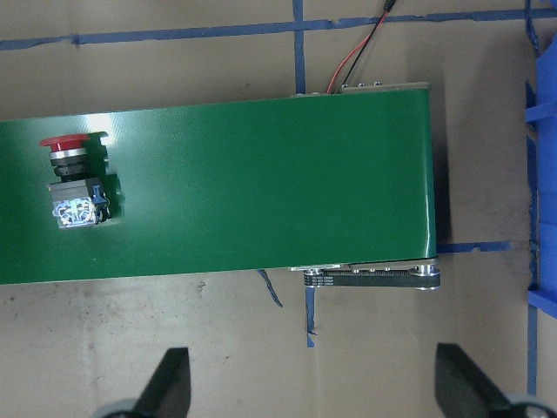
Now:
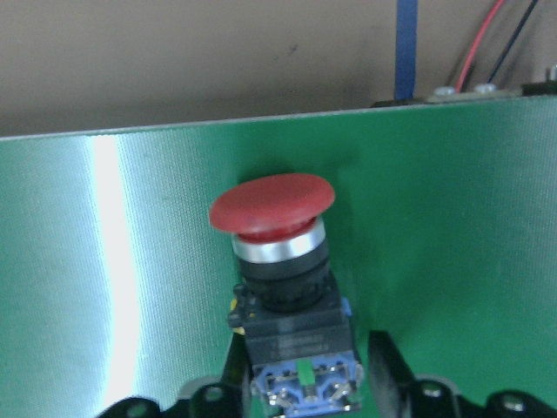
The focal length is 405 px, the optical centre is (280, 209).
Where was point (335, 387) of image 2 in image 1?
on the gripper
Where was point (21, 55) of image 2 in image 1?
[118, 86]
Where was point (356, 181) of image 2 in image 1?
[262, 129]
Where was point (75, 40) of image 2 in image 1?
[145, 80]
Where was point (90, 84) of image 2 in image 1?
[150, 100]
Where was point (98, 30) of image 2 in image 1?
[156, 76]
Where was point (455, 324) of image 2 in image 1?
[308, 194]
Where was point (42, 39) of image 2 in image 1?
[129, 79]
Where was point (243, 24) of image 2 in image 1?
[224, 73]
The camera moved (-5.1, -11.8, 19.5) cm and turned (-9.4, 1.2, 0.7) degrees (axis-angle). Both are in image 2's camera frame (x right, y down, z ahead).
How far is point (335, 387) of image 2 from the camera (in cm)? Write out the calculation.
In image 1: it moves with the camera, so can't triangulate
Estimated depth ~ 12.2 cm
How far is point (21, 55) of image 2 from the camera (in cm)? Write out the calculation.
In image 1: (118, 86)
Lens distortion: small
Corrected for the turn = (118, 86) rotated by (9.4, -1.2, -0.7) degrees = (95, 10)
Parallax in x = 95 - 21 = 74 px
Pixels from centre = 95 - 280 = -185 px
Depth = (focal length * move right - pixels from centre * move ahead) / parallax = (405 * (-5.1) - (-185) * 19.5) / 74 = (-2065.5 - (-3607.5)) / 74 = 1542 / 74 = 20.8 cm
